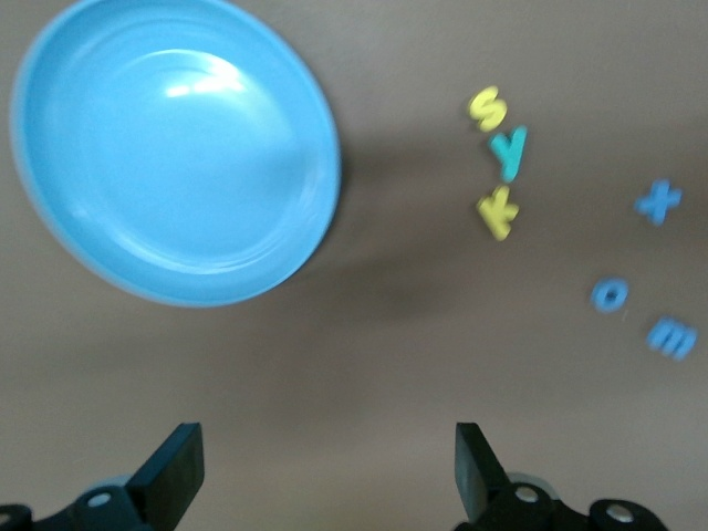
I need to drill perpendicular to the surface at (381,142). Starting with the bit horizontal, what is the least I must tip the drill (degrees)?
About 90 deg.
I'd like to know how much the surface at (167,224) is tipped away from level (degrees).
About 3 deg.
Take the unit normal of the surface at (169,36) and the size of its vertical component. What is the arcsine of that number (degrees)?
About 70 deg.
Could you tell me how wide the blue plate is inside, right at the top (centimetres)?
About 19.2 cm.
